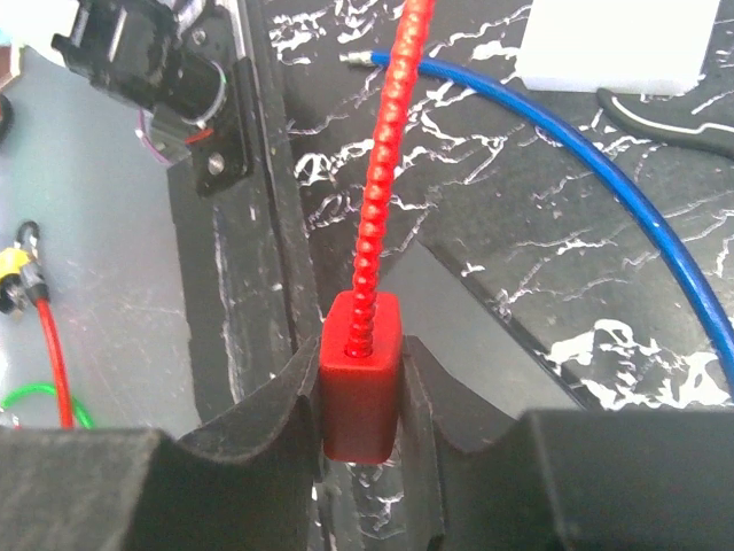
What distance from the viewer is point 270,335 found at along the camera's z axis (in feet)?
1.417

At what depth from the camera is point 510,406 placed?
296mm

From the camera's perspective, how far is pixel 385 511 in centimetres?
35.5

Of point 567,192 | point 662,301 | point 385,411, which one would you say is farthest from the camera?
point 567,192

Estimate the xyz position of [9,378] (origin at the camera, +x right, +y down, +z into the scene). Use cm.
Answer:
(-46.5, 13.4, 64.4)

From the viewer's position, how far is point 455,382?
0.330 ft

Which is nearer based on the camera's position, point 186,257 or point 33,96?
point 186,257

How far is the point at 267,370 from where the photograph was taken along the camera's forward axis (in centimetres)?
42.7

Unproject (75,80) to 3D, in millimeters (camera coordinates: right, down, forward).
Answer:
(-384, -255, 653)

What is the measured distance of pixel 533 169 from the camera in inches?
13.06

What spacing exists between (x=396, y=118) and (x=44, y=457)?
0.083 m

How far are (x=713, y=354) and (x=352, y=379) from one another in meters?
0.250

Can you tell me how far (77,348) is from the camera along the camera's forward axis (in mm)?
574

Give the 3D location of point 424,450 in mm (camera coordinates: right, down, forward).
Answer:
(9, 29, 81)

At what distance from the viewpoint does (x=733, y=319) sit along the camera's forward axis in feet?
0.871

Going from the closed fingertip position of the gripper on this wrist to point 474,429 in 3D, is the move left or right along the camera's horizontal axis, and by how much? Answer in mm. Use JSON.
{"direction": "right", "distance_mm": 23}

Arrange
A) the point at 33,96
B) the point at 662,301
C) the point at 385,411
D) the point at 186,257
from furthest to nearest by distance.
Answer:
the point at 33,96, the point at 186,257, the point at 662,301, the point at 385,411

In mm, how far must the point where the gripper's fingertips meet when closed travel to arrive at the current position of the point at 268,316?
298

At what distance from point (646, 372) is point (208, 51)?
19.15 inches

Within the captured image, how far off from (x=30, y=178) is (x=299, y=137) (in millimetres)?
470

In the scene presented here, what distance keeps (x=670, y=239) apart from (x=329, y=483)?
0.953 ft

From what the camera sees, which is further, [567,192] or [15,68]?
[15,68]

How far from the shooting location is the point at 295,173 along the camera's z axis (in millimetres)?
440

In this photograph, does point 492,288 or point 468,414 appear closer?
point 468,414

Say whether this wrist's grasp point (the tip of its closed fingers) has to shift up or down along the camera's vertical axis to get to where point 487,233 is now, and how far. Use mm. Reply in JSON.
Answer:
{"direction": "up", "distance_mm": 48}

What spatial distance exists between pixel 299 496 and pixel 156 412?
46.3 centimetres

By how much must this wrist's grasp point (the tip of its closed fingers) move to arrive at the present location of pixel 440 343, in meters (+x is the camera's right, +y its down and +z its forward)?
(0.055, 0.025, 0.175)
